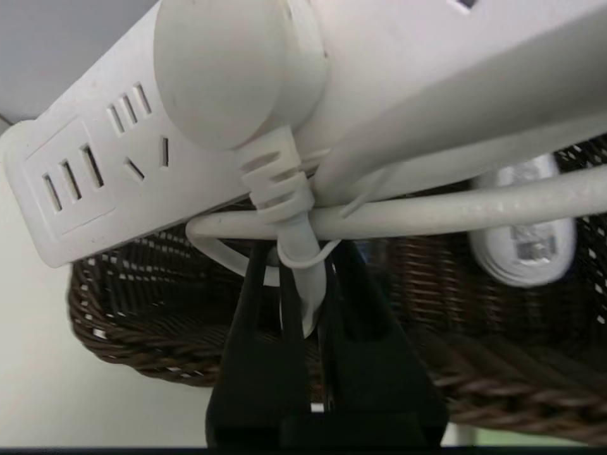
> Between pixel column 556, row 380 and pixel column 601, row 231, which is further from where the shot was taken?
Comparing how far pixel column 601, row 231 and pixel column 556, row 380 are from the camera, the farther is pixel column 601, row 231.
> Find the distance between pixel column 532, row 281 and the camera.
The distance from the camera to pixel column 532, row 281 is 245 mm.
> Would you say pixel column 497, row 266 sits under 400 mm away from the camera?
Yes
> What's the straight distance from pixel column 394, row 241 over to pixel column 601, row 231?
The vector from pixel column 394, row 241 to pixel column 601, row 231 has a length of 111 mm.
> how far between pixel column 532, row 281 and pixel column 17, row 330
Straight-line distance, pixel column 532, row 281 to pixel column 17, row 330: 357 mm.
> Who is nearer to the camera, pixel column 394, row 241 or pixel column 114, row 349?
In the comparison between pixel column 394, row 241 and pixel column 114, row 349, the closer to the camera is pixel column 114, row 349.
